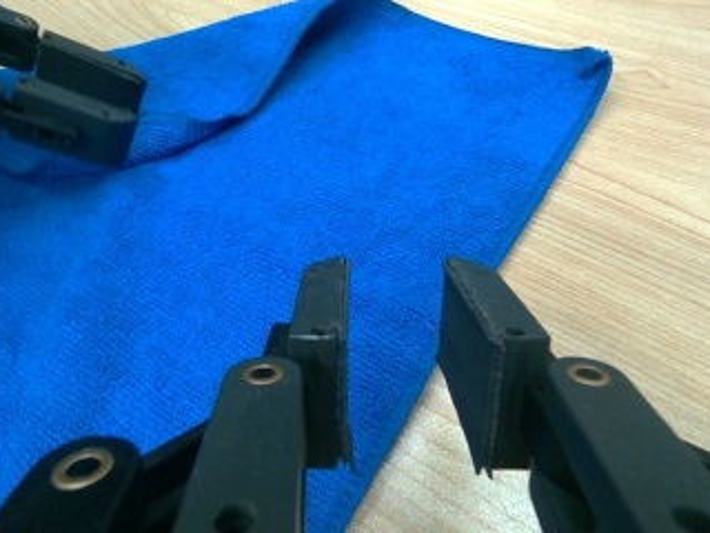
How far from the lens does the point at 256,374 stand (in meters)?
0.071

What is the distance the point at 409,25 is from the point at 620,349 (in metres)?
0.183

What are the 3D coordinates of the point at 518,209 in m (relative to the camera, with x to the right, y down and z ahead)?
(0.059, -0.020, 0.174)

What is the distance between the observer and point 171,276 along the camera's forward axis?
173 millimetres

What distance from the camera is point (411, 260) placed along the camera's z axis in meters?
0.167

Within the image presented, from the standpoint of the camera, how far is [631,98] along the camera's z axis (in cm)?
20.2

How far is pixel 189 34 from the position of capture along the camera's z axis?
0.811 feet

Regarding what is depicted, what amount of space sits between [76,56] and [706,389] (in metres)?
0.246

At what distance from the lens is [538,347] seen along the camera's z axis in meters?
0.072

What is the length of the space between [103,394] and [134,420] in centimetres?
1.5

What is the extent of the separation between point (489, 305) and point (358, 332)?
76mm

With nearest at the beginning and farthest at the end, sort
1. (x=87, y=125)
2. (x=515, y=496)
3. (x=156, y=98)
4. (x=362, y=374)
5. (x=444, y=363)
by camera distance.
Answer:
(x=444, y=363)
(x=515, y=496)
(x=362, y=374)
(x=87, y=125)
(x=156, y=98)

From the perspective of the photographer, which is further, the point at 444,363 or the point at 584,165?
the point at 584,165

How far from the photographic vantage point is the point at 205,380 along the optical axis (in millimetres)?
149

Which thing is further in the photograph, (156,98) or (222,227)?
(156,98)

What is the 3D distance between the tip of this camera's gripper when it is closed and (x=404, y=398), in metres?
0.043

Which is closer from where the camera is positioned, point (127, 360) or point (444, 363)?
point (444, 363)

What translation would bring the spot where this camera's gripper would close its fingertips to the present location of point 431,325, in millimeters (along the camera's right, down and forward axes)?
(15, 12, 40)

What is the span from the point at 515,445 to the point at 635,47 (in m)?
0.219

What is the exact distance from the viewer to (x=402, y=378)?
0.144m

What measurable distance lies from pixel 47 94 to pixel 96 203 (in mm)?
45

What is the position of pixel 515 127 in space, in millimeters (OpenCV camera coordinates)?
(65, -56, 196)

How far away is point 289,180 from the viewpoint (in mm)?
193

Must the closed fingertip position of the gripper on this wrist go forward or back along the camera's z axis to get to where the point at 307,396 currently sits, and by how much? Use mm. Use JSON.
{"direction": "back", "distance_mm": 37}

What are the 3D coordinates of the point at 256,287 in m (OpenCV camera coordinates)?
(-0.034, 0.007, 0.167)

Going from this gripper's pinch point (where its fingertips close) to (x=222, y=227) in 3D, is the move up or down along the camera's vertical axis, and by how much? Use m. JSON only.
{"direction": "up", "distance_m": 0.021}

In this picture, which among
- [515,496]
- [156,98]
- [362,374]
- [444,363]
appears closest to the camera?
[444,363]
